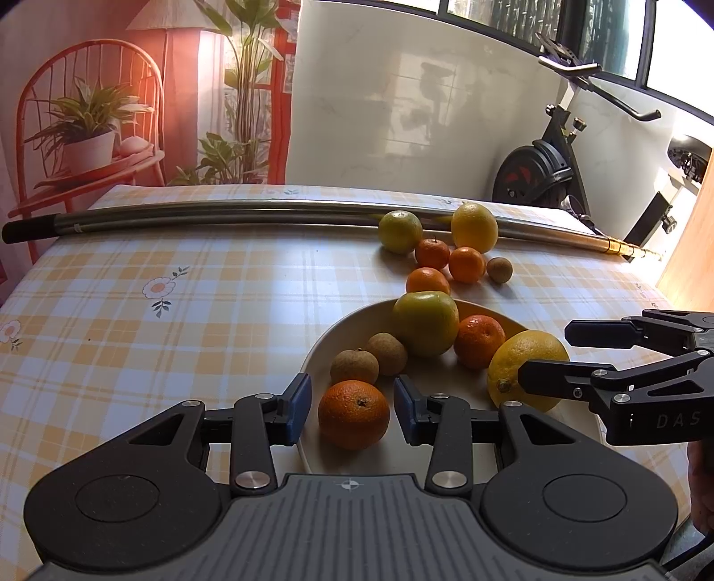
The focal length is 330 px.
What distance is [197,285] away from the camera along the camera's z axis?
273 millimetres

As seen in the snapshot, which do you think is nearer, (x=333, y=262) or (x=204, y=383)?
(x=204, y=383)

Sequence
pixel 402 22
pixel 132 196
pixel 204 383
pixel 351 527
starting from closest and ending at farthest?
pixel 351 527 < pixel 204 383 < pixel 132 196 < pixel 402 22

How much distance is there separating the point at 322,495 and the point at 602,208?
60.26 inches

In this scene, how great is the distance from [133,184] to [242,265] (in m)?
0.69

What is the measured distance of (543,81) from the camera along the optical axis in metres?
1.17

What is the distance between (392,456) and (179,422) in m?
0.12

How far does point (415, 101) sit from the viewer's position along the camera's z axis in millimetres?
1265

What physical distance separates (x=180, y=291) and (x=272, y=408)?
8.12 inches

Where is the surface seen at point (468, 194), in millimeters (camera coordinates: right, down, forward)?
(604, -558, 1585)

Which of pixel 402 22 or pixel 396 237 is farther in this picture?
pixel 402 22

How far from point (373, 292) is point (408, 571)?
263 mm

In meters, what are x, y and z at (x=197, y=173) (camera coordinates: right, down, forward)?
(-0.470, -0.396, 0.892)

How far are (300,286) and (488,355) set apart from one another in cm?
16.6

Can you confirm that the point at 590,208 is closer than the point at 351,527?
No

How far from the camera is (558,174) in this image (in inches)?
39.59

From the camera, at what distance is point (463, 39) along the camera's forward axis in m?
1.07

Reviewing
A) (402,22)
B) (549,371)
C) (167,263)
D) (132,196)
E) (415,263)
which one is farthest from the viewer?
(402,22)

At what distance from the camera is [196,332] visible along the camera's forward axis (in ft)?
0.76

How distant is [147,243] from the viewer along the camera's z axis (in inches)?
12.37

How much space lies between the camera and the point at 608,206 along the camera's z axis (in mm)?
1038

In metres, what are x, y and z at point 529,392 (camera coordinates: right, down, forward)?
(0.098, 0.049, 0.160)

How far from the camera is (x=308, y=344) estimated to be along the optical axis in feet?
0.78
